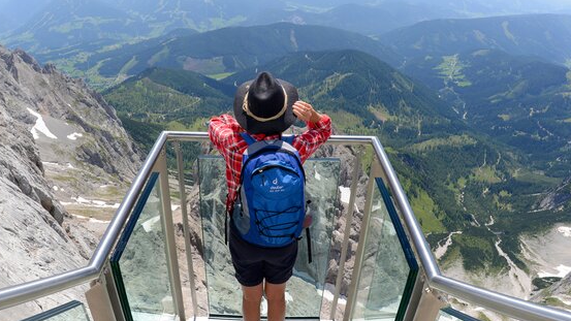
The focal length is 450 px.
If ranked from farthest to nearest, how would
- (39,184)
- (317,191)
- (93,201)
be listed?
(93,201)
(39,184)
(317,191)

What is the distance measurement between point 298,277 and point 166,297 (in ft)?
5.11

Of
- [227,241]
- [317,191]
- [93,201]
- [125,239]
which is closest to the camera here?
[125,239]

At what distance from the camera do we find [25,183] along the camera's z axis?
29.0 m

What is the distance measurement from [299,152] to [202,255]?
2595 mm

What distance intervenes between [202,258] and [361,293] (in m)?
2.17

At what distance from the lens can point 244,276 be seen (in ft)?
14.8

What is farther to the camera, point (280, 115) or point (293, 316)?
point (293, 316)

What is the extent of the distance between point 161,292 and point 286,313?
1973 mm

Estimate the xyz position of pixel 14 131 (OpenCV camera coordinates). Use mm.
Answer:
(-24737, -2622, 39874)

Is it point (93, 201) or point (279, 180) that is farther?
point (93, 201)

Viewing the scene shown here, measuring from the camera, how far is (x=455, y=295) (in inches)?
109

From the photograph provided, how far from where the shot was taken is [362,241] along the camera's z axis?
5000 mm

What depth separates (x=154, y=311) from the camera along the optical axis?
4522 mm

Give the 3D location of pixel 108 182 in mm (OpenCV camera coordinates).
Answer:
(-27821, 3369, 70153)

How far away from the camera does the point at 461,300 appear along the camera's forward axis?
282 cm

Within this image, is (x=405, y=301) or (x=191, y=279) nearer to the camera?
(x=405, y=301)

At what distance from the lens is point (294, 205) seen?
393cm

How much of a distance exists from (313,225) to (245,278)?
135 cm

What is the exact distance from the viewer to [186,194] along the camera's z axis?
19.8ft

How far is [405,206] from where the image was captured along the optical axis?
11.5ft

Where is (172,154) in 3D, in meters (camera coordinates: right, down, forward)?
(-1.30, -0.07, 5.13)

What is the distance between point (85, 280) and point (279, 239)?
1.75 meters
